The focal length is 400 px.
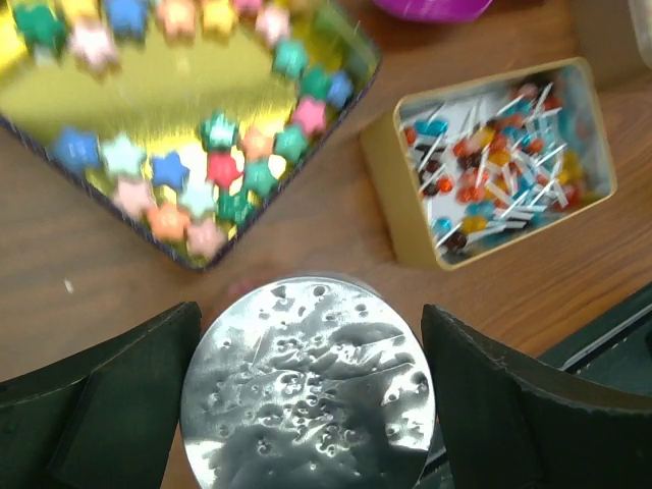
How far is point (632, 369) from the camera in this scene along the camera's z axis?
39.7 cm

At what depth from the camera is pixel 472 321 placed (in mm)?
328

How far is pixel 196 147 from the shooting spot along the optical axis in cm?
24.3

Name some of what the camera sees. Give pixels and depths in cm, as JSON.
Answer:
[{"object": "silver lid", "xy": [305, 393], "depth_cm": 13.7}, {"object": "square tin", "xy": [132, 97], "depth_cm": 23.4}, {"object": "rectangular tin", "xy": [392, 200], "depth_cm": 27.9}]

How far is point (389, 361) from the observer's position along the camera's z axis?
0.136 m

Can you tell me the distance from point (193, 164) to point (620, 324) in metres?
0.431

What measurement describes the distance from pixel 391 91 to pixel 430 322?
224 mm

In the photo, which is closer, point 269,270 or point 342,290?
point 342,290

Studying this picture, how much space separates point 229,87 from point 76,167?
103 millimetres

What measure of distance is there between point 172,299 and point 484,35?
33.2 centimetres

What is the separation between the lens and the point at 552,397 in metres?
0.067

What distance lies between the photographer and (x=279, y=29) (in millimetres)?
256

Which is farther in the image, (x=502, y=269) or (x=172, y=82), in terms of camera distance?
(x=502, y=269)

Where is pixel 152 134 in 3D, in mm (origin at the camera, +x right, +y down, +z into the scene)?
(-108, -68, 236)

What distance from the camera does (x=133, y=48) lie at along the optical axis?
235mm

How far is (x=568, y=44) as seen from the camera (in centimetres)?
38.4

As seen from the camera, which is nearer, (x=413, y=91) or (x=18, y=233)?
(x=18, y=233)

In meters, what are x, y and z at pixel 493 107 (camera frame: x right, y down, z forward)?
(0.137, -0.119, 0.336)
